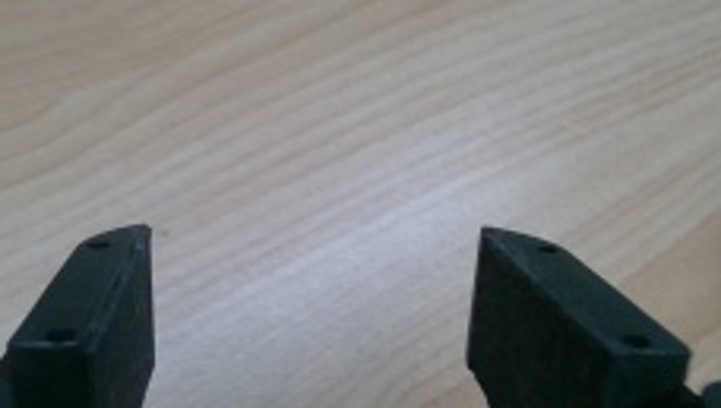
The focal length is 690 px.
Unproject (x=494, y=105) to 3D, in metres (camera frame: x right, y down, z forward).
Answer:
(0.038, -0.028, 0.209)

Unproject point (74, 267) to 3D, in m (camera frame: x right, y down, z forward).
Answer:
(-0.037, 0.008, 0.085)

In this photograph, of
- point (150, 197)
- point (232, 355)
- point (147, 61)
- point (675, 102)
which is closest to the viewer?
point (232, 355)

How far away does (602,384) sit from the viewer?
75 millimetres

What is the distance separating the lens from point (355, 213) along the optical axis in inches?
7.02

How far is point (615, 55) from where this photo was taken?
0.756 feet

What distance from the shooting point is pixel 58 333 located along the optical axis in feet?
0.227

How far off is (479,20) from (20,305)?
6.42 inches

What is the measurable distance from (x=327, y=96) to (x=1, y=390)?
0.487 feet

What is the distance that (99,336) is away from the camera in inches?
2.77

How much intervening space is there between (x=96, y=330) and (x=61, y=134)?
0.122m

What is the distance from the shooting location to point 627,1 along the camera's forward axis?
0.248 metres

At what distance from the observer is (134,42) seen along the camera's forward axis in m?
0.201

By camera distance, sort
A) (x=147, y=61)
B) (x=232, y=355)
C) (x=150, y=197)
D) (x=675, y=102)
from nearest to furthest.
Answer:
(x=232, y=355), (x=150, y=197), (x=147, y=61), (x=675, y=102)

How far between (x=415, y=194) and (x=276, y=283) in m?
0.046

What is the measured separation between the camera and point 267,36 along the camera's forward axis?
211 mm

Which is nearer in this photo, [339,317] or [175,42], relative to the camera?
[339,317]

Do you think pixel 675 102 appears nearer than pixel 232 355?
No

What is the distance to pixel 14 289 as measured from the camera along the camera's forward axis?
14.8 centimetres

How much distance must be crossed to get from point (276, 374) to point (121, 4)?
13.0 centimetres

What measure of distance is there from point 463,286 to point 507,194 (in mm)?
32

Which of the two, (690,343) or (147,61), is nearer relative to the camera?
(690,343)

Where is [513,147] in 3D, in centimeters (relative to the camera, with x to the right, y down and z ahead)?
(4.1, -1.6, 20.1)
